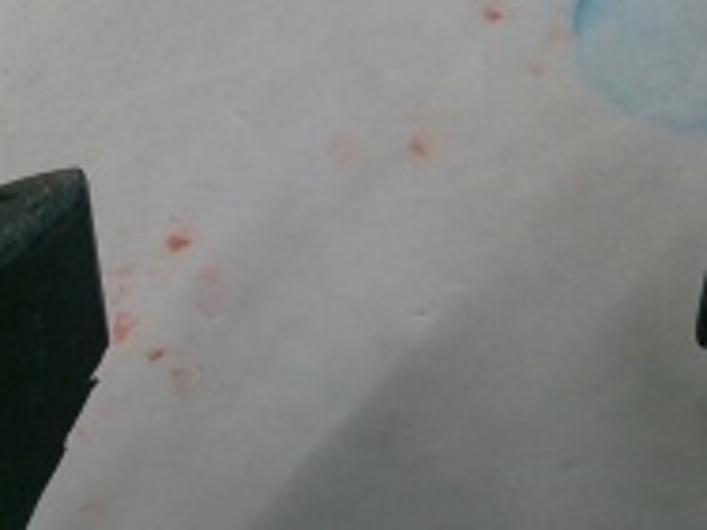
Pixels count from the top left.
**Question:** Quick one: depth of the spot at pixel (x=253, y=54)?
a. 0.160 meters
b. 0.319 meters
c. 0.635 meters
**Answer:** a.

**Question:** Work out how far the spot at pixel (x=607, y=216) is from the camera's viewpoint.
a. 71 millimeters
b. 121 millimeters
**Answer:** b.

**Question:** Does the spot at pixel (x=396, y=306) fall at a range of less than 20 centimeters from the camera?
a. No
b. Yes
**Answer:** b.

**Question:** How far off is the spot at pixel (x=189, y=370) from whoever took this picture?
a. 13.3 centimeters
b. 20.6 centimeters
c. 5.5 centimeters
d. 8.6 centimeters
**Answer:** a.

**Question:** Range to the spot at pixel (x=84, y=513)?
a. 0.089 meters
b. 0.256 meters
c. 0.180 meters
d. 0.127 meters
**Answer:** d.

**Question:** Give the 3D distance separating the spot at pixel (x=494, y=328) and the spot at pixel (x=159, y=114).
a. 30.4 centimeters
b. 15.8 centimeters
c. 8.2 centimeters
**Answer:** c.

